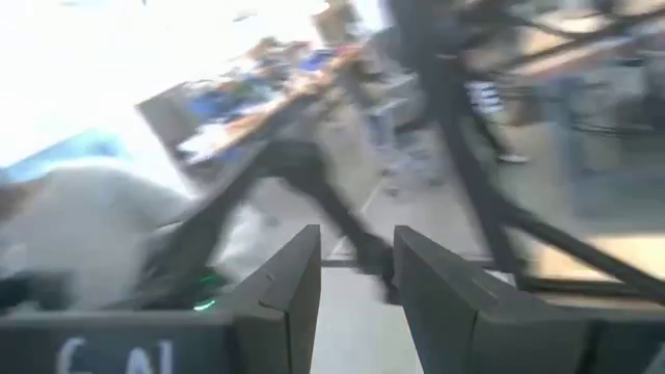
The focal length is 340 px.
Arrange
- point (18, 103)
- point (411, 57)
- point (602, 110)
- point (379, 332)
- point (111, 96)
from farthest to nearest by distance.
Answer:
point (111, 96)
point (18, 103)
point (602, 110)
point (379, 332)
point (411, 57)

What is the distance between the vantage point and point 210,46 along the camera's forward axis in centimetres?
412.2

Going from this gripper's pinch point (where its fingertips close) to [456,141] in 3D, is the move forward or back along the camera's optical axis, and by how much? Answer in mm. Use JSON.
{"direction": "forward", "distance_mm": 314}

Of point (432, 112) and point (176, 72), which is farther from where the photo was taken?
point (176, 72)

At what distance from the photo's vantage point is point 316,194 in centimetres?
60.7

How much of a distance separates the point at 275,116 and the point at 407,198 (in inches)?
80.07

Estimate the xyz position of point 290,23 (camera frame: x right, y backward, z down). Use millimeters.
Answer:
(-554, -4488, -2164)

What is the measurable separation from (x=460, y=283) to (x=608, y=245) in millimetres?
701

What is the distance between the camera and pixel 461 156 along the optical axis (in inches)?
17.02

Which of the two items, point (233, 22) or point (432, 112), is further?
point (233, 22)

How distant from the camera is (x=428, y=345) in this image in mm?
80

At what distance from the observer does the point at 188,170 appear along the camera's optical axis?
3745mm

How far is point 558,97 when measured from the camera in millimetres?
1510

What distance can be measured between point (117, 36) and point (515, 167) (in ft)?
13.285

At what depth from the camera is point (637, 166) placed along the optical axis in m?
1.704

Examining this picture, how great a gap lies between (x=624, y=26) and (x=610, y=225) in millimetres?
878

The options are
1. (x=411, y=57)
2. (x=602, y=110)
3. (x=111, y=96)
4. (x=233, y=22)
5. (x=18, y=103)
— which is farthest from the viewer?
(x=233, y=22)

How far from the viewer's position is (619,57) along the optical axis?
4.268 ft

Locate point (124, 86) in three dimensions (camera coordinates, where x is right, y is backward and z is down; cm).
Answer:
(-226.9, -365.6, -107.8)

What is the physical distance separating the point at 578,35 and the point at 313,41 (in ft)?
11.871

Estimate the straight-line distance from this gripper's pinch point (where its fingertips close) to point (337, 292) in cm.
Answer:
204.6

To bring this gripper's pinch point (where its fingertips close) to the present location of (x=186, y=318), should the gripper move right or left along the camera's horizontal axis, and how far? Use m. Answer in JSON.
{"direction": "left", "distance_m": 0.025}

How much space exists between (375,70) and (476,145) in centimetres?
281.7

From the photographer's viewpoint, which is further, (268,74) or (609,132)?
(268,74)

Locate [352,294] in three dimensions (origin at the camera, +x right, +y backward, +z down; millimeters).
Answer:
(122, -1977, 639)

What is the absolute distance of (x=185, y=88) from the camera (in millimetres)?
4003

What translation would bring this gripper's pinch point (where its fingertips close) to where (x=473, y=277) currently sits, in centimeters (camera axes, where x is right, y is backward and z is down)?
(1.9, 4.0, 0.1)
